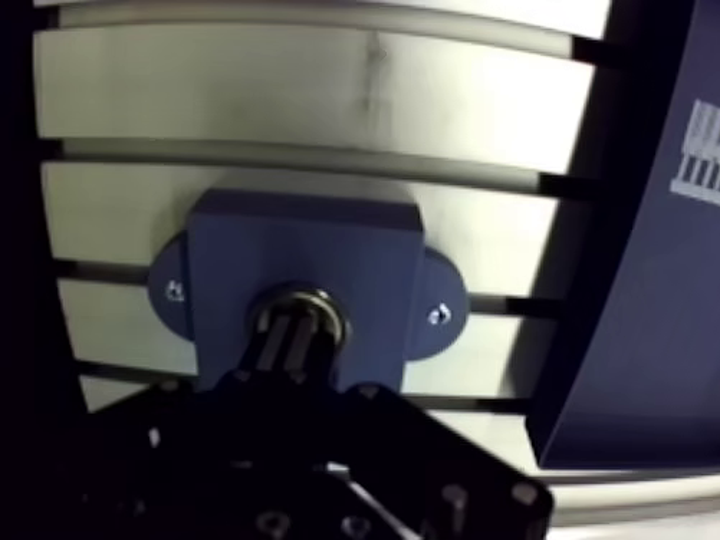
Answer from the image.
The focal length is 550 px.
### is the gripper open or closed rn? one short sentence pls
The gripper looks closed, with its fingers close together.

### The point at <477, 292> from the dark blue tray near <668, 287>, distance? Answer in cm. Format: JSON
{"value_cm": 7.9}

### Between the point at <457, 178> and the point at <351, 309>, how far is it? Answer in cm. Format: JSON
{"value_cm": 5.9}

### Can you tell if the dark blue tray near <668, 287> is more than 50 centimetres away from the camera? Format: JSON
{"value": false}

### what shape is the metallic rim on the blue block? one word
Round

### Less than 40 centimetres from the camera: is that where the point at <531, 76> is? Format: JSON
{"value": true}

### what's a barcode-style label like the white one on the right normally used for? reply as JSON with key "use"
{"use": "identifying an item by scanning it"}

